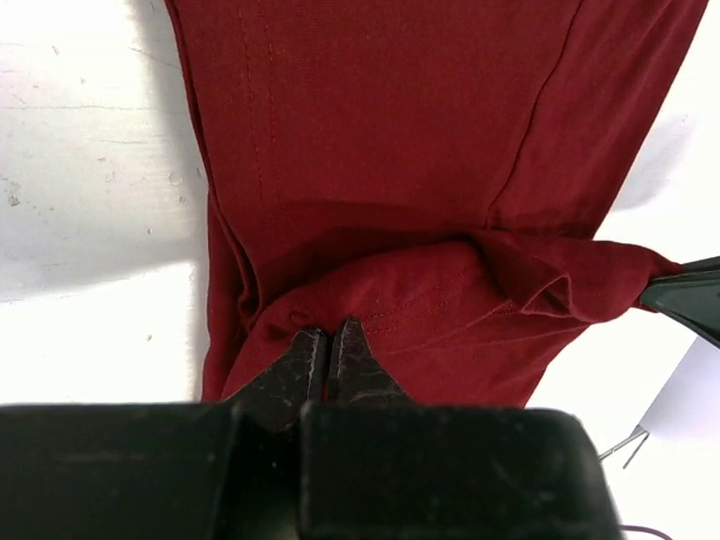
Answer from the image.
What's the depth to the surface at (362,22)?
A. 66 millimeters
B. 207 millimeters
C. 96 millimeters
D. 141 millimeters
D
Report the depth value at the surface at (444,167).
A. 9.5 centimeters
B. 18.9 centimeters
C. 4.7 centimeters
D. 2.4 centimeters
B
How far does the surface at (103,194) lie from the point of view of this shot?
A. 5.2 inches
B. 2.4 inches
A
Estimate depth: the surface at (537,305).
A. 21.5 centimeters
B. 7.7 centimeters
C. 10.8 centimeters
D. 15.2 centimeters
A
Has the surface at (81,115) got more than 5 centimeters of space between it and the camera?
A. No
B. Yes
B
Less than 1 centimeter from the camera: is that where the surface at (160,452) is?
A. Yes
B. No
B
